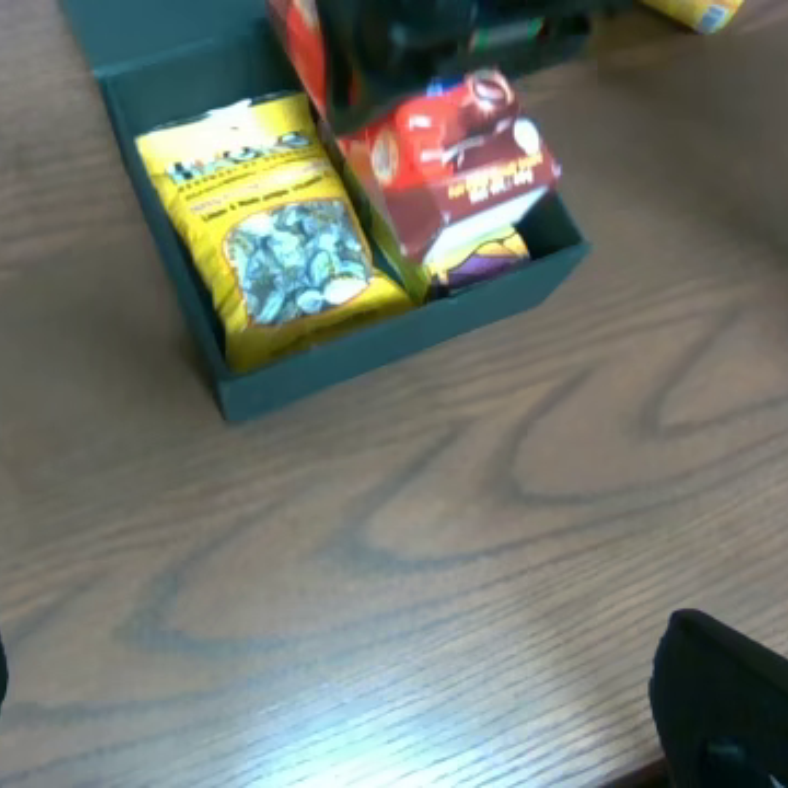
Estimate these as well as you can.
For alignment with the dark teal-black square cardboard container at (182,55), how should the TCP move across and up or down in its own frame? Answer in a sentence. The sideways and vertical offset from the gripper's axis to the dark teal-black square cardboard container at (182,55) is 7.5 centimetres to the left and 6.9 centimetres up.
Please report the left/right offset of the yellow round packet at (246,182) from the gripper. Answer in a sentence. In the left-right direction, the yellow round packet at (246,182) is displaced from the claw by 4.4 centimetres to the left.
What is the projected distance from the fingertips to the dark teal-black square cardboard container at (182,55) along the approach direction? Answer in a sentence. Projected onto the approach axis, the distance from the fingertips to the dark teal-black square cardboard container at (182,55) comes to 34.5 centimetres.
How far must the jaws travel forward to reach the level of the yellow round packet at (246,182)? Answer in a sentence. The gripper's remaining advance to be level with the yellow round packet at (246,182) is 34.6 centimetres.
